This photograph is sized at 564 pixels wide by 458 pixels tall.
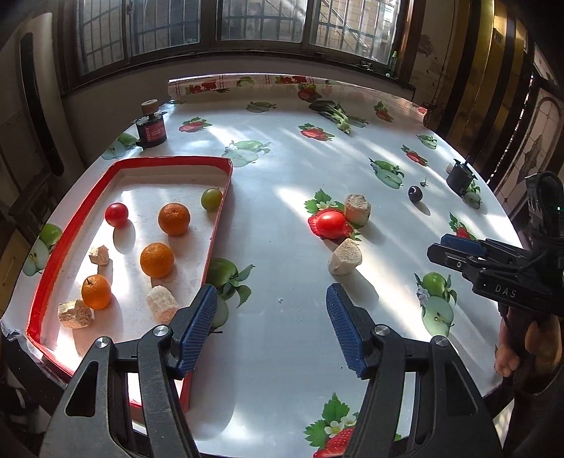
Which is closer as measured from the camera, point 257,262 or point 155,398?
point 155,398

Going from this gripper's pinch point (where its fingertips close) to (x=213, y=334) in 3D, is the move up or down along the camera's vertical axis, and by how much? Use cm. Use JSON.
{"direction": "down", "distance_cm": 5.6}

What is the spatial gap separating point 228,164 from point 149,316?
212mm

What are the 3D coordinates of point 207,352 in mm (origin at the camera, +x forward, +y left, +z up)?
(160, 54, -103)

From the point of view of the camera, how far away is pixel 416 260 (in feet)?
0.775

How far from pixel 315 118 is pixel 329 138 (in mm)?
125

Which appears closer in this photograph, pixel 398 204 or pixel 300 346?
pixel 300 346

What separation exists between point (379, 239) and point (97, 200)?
0.400m

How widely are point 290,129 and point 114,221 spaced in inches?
14.97

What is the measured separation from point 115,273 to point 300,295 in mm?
201

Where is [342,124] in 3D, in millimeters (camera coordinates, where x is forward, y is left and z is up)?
(448, -167, 252)

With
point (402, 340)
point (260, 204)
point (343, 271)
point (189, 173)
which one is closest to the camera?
point (402, 340)

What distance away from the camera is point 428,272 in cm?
22.5

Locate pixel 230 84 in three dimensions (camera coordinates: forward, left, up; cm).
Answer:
(48.3, 11.1, 39.8)

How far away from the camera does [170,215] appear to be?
212 mm

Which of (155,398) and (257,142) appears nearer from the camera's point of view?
(155,398)

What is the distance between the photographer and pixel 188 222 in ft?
0.748

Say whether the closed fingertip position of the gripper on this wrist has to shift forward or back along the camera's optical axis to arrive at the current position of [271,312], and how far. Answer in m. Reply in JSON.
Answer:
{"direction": "forward", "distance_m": 0.058}

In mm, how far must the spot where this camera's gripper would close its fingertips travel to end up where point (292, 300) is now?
77

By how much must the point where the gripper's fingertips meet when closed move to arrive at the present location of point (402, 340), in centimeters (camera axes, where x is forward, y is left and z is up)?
(-6.6, -5.1, -0.7)

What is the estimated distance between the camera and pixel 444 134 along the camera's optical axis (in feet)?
3.411

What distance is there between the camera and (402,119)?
0.600 m

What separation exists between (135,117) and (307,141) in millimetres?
1554

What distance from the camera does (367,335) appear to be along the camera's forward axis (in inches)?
2.82

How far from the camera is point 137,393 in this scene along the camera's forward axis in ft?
0.393

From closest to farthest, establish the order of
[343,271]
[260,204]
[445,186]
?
1. [343,271]
2. [260,204]
3. [445,186]

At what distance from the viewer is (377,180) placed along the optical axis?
0.339 meters
